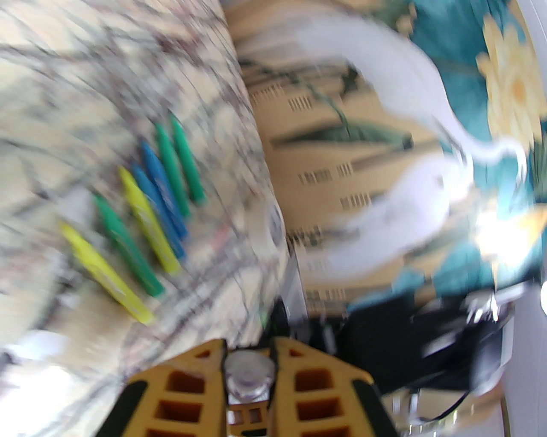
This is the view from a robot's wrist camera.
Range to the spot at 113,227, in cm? Around 21.7 centimeters.
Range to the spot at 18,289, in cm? Around 13.4 centimeters.
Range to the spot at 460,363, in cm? Around 11.8 centimeters.
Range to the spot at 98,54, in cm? Around 22.1 centimeters.
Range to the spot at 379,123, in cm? Around 61.5 centimeters.
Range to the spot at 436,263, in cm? Around 68.7 centimeters.
